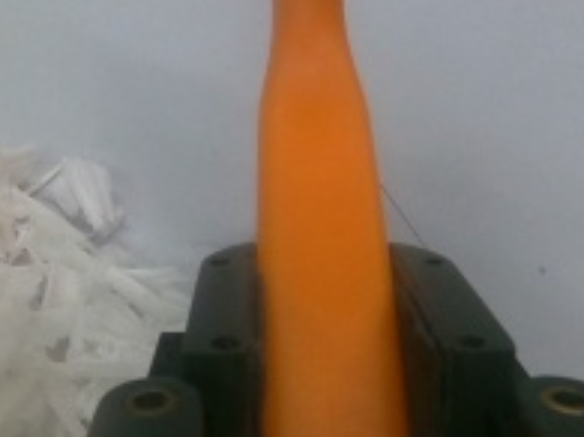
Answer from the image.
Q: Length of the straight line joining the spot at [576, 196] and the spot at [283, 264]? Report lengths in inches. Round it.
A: 5 in
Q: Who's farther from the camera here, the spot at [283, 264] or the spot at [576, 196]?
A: the spot at [576, 196]
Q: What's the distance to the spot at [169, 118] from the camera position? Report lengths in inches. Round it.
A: 8 in
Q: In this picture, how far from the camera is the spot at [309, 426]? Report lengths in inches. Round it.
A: 3 in
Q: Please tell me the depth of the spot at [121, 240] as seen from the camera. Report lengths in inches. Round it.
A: 7 in
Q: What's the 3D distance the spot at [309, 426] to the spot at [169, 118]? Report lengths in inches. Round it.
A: 6 in
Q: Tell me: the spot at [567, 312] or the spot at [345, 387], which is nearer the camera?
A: the spot at [345, 387]
